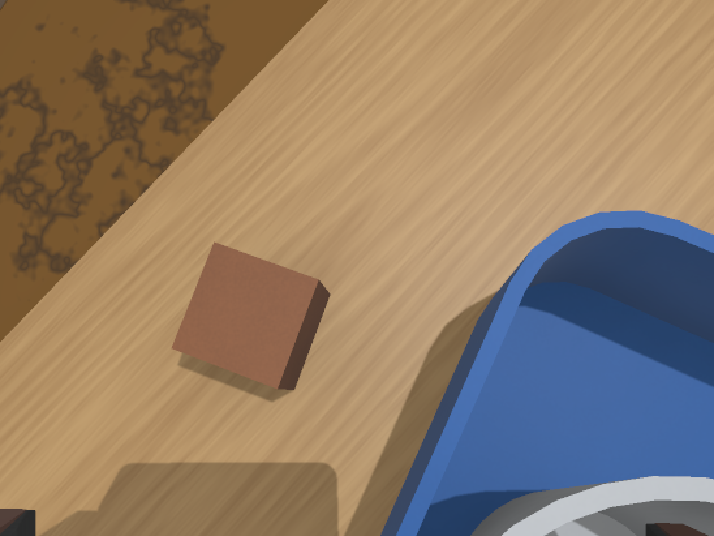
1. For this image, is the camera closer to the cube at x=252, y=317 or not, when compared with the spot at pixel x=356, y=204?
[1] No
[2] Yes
2
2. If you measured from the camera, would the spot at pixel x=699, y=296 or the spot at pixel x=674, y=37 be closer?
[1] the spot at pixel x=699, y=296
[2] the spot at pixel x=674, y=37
1
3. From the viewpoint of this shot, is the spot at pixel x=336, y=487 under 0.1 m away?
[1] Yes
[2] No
2
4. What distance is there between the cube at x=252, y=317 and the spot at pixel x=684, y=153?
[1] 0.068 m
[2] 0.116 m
2
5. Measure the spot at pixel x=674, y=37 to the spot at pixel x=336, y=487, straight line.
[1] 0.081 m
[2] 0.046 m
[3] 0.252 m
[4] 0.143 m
4
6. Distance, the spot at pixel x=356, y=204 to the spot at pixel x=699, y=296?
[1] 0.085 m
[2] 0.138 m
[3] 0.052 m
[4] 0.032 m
1
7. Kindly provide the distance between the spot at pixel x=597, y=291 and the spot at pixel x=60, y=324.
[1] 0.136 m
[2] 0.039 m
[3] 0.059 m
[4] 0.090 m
1
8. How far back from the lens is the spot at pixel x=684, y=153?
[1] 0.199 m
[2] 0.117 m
1
